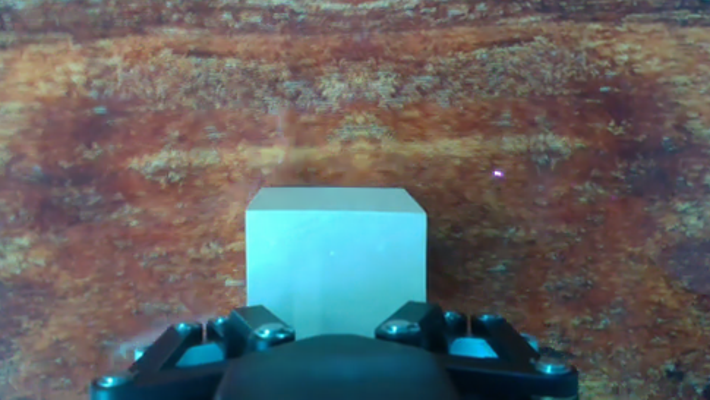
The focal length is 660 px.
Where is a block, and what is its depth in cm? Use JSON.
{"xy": [334, 238], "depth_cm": 17.7}
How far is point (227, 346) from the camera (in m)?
0.14
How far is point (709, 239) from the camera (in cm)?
28.6
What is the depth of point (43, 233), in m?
0.27
